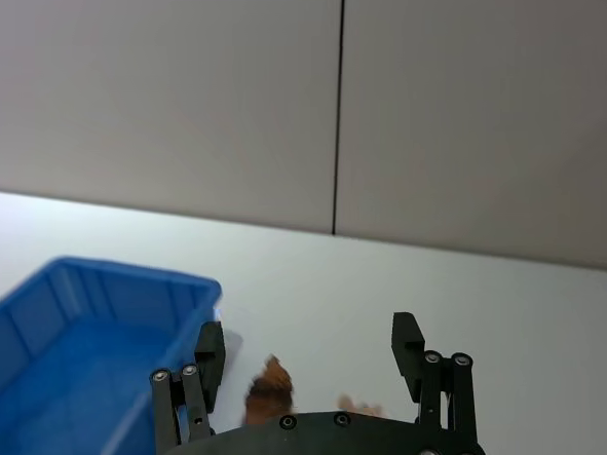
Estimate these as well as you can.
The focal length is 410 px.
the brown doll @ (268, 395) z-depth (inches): 10.8
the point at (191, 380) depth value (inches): 5.6
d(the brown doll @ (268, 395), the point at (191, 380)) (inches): 5.8
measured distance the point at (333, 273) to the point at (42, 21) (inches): 19.2
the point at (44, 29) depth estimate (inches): 20.1
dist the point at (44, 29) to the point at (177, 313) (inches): 16.6
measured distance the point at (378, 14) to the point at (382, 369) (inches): 13.9
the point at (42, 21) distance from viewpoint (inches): 19.9
